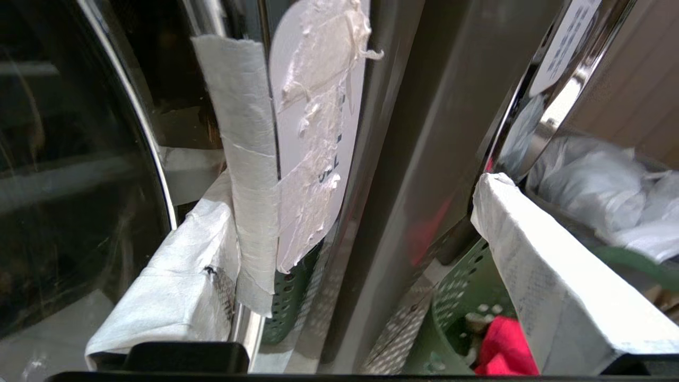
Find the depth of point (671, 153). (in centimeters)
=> I'd estimate 62.0 centimeters.
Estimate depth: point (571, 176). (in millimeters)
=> It's roughly 629 millimeters from the lens.
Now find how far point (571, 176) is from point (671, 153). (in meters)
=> Somewhere around 0.182 meters.
